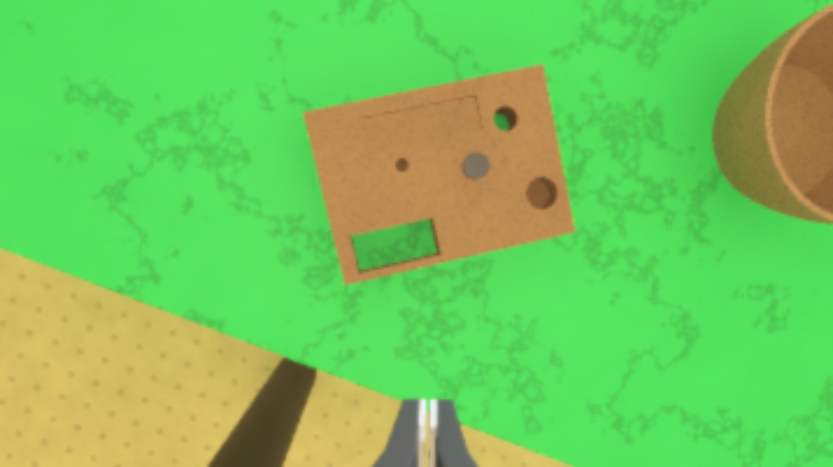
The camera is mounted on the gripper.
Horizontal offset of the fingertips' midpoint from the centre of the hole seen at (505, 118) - 15.4 cm
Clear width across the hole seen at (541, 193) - 2.5 cm
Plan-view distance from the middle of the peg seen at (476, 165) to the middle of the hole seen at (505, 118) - 4.2 cm
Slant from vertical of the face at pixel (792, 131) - 90 degrees
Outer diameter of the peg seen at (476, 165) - 1.9 cm
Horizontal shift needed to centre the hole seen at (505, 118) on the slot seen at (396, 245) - 12.5 cm
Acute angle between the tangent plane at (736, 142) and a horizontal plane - 79 degrees
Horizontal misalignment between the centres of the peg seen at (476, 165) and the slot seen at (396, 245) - 8.3 cm
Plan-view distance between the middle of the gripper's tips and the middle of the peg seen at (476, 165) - 11.2 cm
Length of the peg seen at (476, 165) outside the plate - 0.9 cm
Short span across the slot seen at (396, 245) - 2.8 cm
